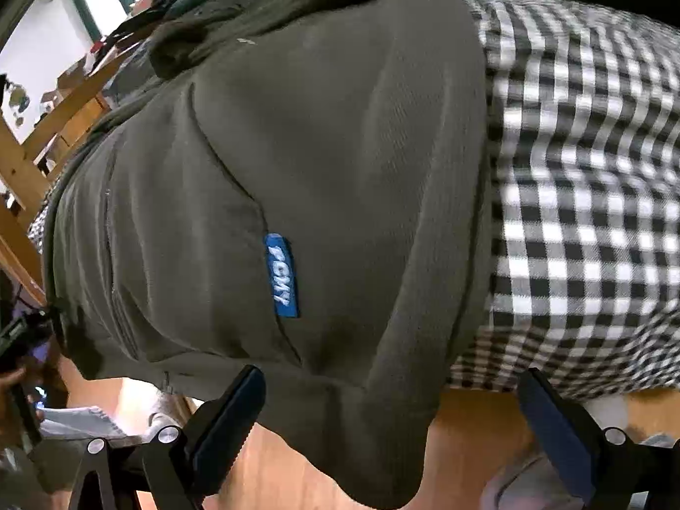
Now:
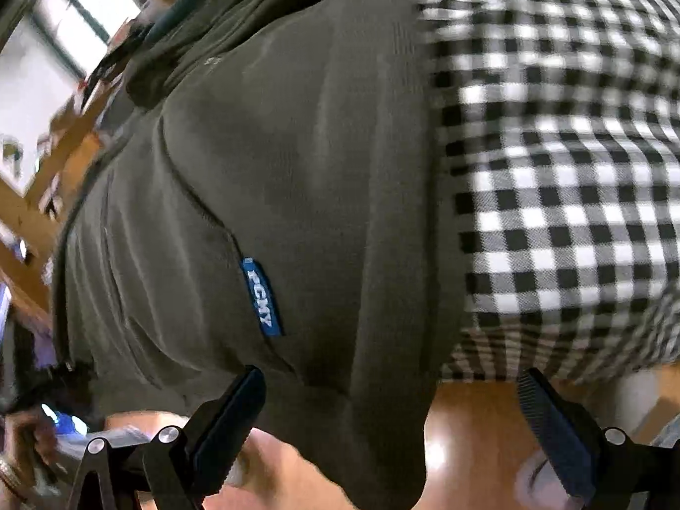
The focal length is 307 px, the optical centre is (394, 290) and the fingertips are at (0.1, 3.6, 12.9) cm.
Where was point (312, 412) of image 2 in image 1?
[316, 404]
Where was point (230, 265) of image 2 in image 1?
[252, 240]
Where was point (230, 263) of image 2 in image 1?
[253, 238]
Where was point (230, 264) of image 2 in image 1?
[252, 239]
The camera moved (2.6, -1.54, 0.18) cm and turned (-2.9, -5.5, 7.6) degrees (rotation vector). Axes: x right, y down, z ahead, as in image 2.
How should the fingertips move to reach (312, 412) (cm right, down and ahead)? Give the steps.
Match in image 1: (316, 404)
Lens distortion: too large to triangulate
Depth by eye: about 14.5 cm
Right of the camera: about -4.2 cm
Down from the camera: about 6.3 cm
Offset = (right, down, depth) - fingertips = (-4.2, 6.3, 14.5) - (0.1, 3.6, 12.9) = (-4.3, 2.7, 1.6) cm
Between the fingers? no
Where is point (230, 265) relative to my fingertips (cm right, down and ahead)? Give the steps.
Match in image 1: (252, 240)
Lens distortion: too large to triangulate
Depth by eye: about 14.4 cm
Right of the camera: about -8.6 cm
Down from the camera: about -1.3 cm
Offset = (right, down, depth) - fingertips = (-8.6, -1.3, 14.4) - (0.1, 3.6, 12.9) = (-8.7, -4.9, 1.5) cm
Between the fingers? no
